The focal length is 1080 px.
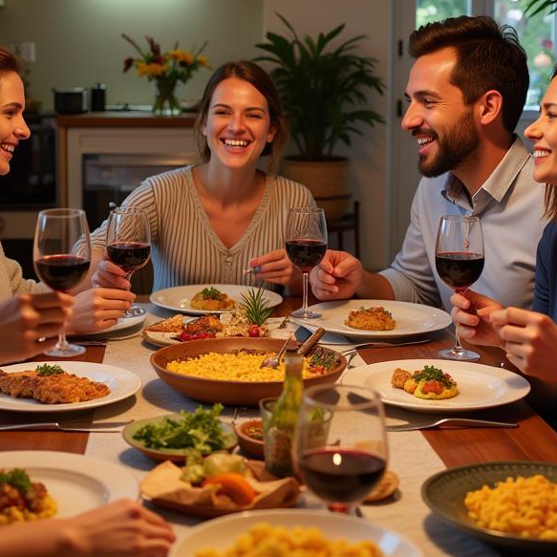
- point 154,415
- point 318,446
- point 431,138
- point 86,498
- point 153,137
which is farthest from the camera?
point 153,137

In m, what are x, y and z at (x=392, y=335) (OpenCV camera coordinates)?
(0.23, 0.11, 2.20)

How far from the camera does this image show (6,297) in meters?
2.42

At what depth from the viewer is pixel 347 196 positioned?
19.4 feet

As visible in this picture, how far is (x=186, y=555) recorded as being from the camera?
1050 mm

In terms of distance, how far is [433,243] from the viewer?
286 cm

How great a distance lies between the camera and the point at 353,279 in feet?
8.24

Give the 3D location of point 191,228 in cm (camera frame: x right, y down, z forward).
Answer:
(-25, -14, 304)

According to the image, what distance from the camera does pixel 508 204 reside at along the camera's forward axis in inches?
109

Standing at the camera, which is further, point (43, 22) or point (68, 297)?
point (43, 22)

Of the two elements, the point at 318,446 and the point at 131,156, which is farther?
the point at 131,156

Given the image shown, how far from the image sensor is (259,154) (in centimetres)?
320

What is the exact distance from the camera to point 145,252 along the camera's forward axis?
2.17 meters

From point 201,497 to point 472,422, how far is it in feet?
1.82

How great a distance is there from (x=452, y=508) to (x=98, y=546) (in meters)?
0.42

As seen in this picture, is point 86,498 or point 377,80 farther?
point 377,80

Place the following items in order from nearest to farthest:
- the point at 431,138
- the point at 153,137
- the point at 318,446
1. the point at 318,446
2. the point at 431,138
3. the point at 153,137

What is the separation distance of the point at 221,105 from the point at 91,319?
3.90 ft

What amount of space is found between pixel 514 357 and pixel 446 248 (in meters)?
0.32

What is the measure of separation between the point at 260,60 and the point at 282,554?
5.19 m

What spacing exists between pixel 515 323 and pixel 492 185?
117 cm

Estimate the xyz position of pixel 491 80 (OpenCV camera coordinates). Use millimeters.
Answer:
(569, -529, 2876)

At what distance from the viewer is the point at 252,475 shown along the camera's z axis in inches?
55.2
